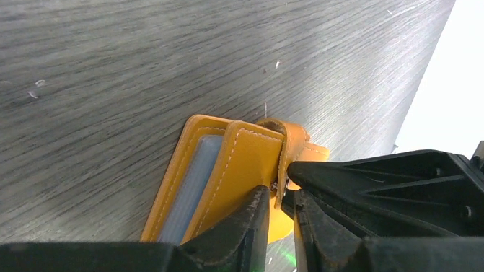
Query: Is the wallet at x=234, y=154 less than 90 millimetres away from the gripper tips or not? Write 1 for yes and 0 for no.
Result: 1
